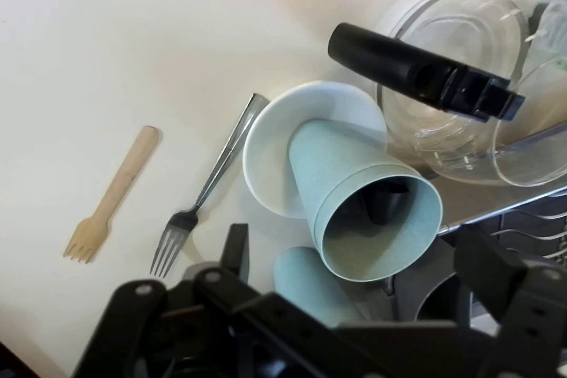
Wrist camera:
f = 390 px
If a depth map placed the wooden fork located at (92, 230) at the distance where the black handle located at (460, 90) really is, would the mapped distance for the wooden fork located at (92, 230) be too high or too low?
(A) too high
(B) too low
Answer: (B) too low
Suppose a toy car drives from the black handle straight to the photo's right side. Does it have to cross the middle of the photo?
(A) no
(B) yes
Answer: (A) no
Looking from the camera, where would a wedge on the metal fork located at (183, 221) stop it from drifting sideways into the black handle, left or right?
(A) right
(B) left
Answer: (A) right
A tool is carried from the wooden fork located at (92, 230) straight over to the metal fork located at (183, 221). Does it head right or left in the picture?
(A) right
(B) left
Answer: (A) right
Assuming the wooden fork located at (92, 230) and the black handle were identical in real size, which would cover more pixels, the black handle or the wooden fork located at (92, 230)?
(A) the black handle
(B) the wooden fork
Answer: (A) the black handle
